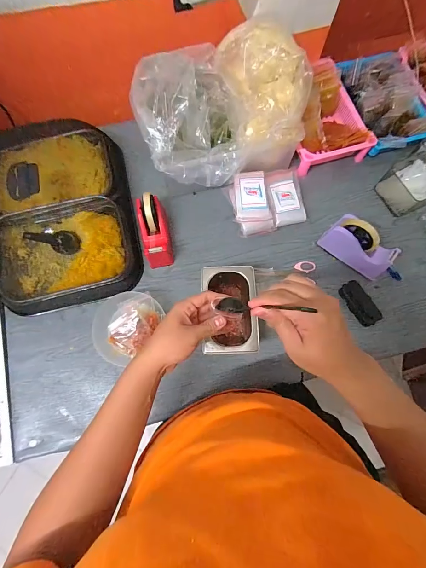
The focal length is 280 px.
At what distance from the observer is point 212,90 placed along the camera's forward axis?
0.694 meters

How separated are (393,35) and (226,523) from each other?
45.69 inches

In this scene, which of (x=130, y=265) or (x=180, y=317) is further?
(x=130, y=265)

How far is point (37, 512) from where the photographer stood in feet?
1.078

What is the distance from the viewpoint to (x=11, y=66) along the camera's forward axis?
2.556ft

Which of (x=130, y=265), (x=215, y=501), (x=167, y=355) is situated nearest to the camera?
(x=215, y=501)

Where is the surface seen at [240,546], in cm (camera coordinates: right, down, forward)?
(1.9, 18.3, 19.7)

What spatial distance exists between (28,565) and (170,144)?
0.660 metres

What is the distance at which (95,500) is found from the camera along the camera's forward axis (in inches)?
13.33

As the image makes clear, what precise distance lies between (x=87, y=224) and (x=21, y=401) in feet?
1.368

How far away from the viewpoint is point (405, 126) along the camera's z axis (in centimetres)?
73.8

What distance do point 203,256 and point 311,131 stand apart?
44.1cm

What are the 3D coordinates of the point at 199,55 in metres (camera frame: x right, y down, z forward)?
(-0.028, -0.492, 0.606)

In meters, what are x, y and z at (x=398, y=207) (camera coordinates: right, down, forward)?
(0.481, -0.199, 0.732)

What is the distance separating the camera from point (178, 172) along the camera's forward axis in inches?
24.55

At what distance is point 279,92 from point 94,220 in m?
0.514

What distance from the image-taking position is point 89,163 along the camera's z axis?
0.702 metres

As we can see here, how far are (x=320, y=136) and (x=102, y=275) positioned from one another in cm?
66.4

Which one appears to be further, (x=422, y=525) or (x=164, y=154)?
(x=164, y=154)

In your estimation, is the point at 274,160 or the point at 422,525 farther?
the point at 274,160

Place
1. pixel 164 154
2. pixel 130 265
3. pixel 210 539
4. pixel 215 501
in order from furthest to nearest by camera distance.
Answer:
pixel 130 265 > pixel 164 154 > pixel 215 501 > pixel 210 539

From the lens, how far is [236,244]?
70.4cm

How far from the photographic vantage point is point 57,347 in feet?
2.099
